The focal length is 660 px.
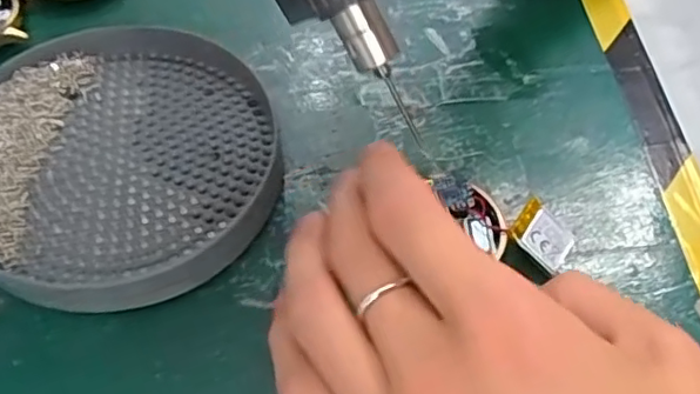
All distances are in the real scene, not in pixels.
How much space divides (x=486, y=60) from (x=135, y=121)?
0.474 feet

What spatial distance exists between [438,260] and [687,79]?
137.4cm

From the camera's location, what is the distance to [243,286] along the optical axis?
221mm

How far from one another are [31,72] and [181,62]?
5.5 cm

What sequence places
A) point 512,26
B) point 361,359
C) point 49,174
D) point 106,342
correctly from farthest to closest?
point 512,26
point 49,174
point 106,342
point 361,359

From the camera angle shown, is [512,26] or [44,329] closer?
[44,329]

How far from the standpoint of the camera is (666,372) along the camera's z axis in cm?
15.3

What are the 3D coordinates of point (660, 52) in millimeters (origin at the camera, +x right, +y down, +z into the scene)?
(638, -291, 1345)

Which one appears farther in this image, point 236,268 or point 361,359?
point 236,268

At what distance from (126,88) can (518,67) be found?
16.0cm

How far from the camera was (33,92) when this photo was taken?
0.256 m

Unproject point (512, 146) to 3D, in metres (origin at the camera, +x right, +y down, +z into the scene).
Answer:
(0.064, -0.019, 0.256)

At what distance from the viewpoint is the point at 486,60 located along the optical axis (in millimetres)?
284

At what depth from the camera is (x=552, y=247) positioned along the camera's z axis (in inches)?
8.67

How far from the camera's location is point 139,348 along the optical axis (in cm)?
20.9

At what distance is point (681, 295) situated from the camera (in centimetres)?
21.7

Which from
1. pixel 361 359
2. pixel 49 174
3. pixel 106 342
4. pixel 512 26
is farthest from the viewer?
pixel 512 26

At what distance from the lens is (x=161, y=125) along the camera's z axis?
25.4 centimetres

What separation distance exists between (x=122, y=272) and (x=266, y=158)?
2.51 inches

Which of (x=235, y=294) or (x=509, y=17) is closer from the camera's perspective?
(x=235, y=294)

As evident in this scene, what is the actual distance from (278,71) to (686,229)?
0.172 metres

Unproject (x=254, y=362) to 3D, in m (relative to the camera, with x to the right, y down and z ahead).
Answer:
(-0.030, 0.053, 0.207)

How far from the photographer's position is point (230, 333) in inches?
8.37
